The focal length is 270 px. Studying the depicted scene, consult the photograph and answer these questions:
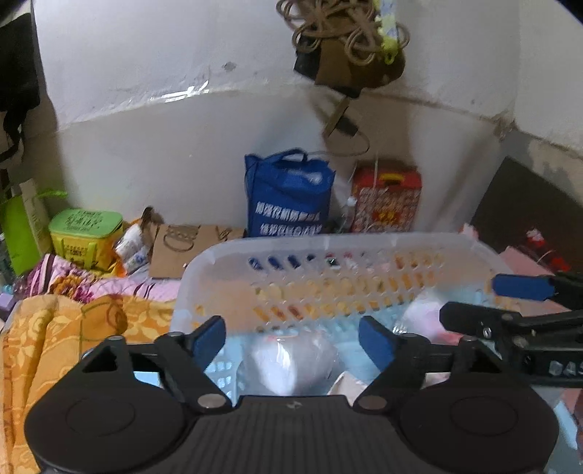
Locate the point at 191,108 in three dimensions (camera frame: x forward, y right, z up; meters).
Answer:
(0.685, -0.301, 0.454)

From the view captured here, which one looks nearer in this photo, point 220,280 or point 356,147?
point 220,280

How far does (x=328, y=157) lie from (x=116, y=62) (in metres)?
0.782

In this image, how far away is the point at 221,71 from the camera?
2.100ft

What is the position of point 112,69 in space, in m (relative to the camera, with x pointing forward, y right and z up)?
(0.542, -0.553, 0.584)

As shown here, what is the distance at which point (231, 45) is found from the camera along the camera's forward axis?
596 millimetres

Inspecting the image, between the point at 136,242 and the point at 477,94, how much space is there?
1.421 m

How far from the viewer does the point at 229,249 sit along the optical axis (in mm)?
218

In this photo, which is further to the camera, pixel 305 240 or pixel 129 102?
pixel 129 102

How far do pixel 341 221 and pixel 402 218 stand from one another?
249 millimetres

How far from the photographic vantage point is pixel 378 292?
26.5 centimetres

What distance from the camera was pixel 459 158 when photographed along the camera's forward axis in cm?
91.9

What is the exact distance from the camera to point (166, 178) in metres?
0.802

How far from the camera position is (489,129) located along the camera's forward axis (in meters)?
0.842

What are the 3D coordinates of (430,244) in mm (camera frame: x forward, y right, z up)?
(243, 137, 15)

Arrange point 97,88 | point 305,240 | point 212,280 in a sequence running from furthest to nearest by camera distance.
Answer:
point 97,88 > point 305,240 > point 212,280

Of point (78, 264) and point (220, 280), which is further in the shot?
point (78, 264)

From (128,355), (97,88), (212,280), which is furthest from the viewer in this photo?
(97,88)

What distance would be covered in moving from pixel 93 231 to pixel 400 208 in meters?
1.100

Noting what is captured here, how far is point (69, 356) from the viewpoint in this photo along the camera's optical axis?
431 millimetres

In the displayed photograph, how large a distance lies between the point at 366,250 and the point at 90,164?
93.8cm

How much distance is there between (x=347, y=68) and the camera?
0.500m

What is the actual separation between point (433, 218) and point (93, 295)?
4.355 ft
